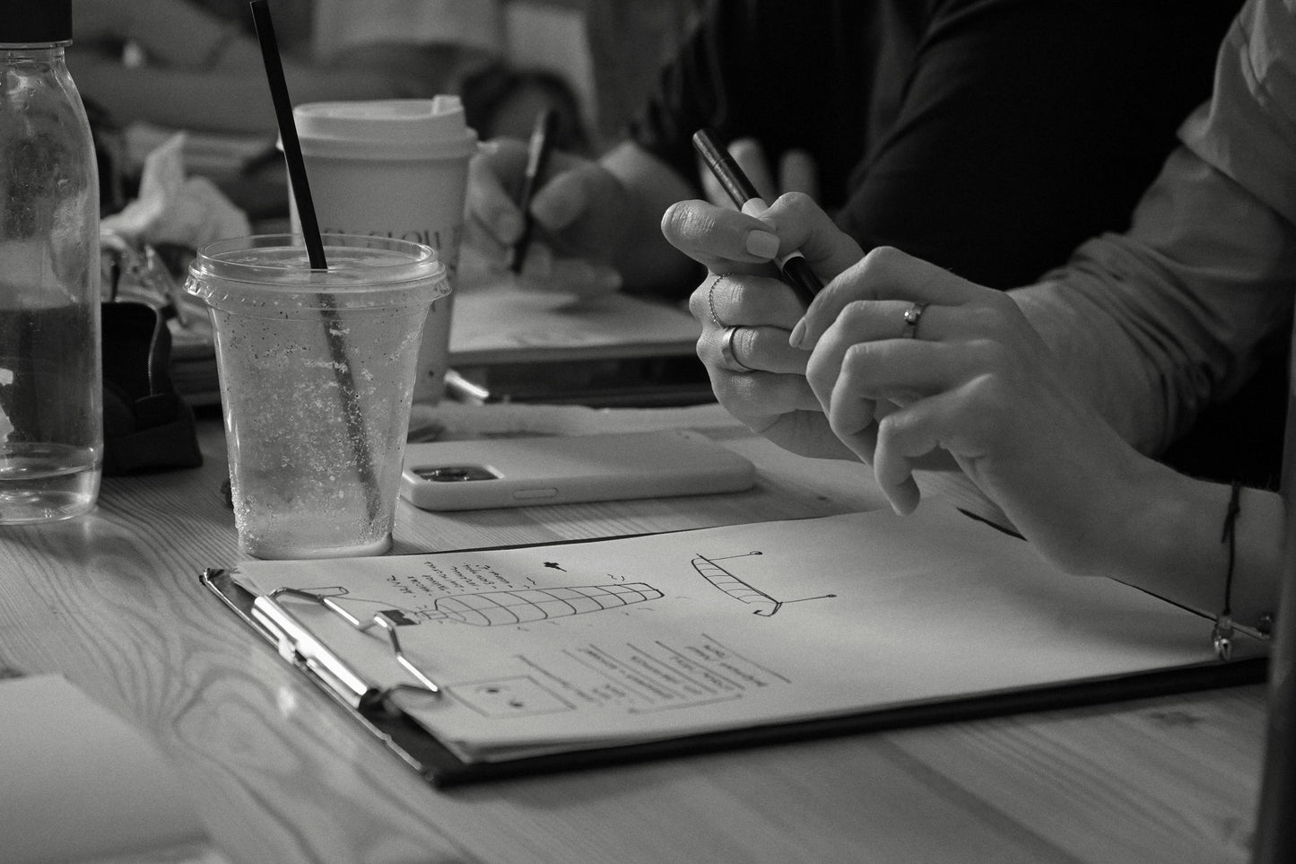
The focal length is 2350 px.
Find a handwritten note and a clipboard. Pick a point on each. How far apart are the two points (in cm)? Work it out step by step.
Handwritten note: pixel (726, 627), depth ≈ 74.4 cm
Clipboard: pixel (699, 742), depth ≈ 67.3 cm
Difference in the image plane ≈ 2.9 cm
Depth difference = 74.4 - 67.3 = 7.1 cm
Distance = √(difference in the image plane² + depth difference²) = √(2.9² + 7.1²) = 7.7 cm
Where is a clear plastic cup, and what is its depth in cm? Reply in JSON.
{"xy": [315, 383], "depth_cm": 79.7}
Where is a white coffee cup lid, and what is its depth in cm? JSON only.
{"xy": [385, 130], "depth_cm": 97.1}
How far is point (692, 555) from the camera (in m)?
0.810
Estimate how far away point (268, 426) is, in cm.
80.1
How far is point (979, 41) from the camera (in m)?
1.121
